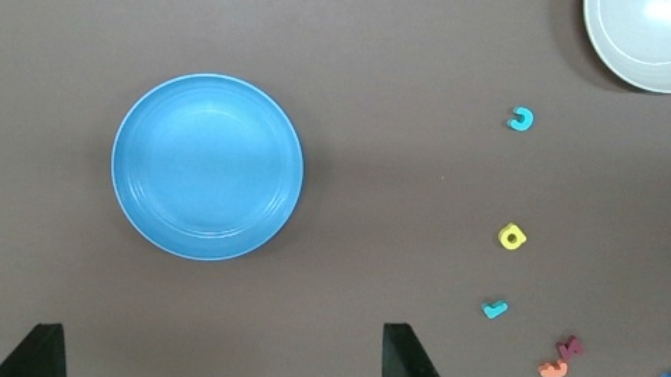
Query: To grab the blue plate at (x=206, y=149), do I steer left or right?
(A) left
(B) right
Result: A
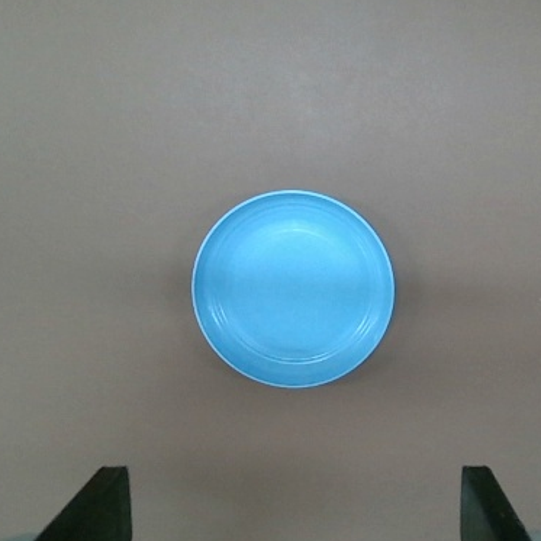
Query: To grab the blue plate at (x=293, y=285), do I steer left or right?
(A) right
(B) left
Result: B
